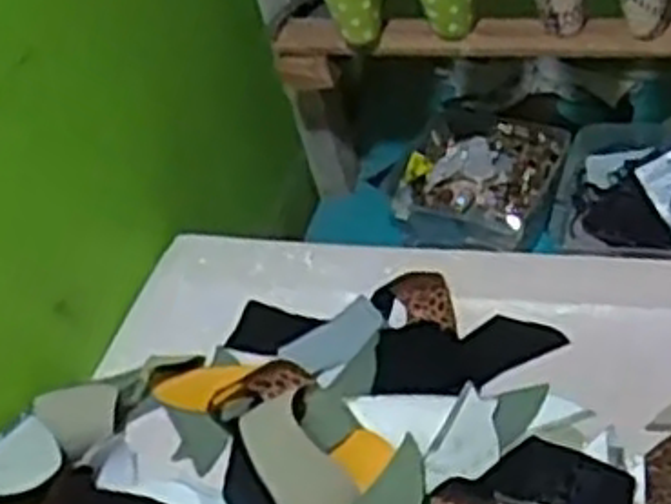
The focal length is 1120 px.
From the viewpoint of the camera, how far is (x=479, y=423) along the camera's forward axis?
0.800 meters

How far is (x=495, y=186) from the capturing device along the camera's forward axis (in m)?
1.091

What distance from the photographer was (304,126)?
47.26 inches

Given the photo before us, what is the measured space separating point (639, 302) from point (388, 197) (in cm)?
39.0

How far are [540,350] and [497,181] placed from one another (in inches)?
10.99

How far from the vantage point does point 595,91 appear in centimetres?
127.9

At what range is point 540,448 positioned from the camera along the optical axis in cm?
75.2

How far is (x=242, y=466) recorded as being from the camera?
2.669ft

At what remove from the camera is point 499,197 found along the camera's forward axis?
1.090 metres

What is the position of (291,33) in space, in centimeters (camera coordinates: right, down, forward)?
(-3.5, -19.7, 104.7)

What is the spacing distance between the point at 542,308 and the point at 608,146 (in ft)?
1.103

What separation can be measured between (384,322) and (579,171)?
34.7 centimetres

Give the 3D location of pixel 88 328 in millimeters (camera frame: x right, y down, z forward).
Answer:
(-188, 61, 941)

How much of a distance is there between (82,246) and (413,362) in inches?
11.57

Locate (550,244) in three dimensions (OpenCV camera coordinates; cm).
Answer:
(20.4, -0.7, 105.4)

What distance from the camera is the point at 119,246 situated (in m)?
0.995

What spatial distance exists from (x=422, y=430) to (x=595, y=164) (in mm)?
434

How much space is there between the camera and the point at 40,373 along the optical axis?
0.913m
